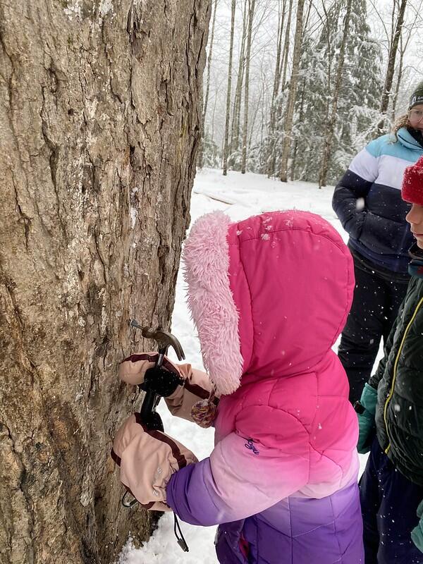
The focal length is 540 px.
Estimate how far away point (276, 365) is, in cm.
90.0
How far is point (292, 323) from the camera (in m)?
0.866
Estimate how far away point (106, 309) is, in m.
0.982
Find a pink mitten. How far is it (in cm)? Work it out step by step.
Pixel: (148, 461)
Endpoints: (130, 416), (167, 510)
Size in the image = √((167 − 130)² + (510 − 416)²) = 101 px
Actual size ≈ 18.1 cm
Distance from the camera = focal length × actual size / size in the image = 540 × 18.1 / 101 = 96.8 cm
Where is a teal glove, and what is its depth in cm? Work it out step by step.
Pixel: (366, 419)
Endpoints: (363, 453), (369, 384)
Size in the image = √((369 − 363)² + (453 − 384)²) = 69 px
Actual size ≈ 17.7 cm
Distance from the camera = focal length × actual size / size in the image = 540 × 17.7 / 69 = 138.5 cm
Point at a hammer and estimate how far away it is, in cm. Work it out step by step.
Pixel: (149, 394)
Endpoints: (151, 429), (159, 329)
Size in the image = √((159 − 151)² + (429 − 329)²) = 100 px
Actual size ≈ 19.1 cm
Distance from the camera = focal length × actual size / size in the image = 540 × 19.1 / 100 = 103.1 cm
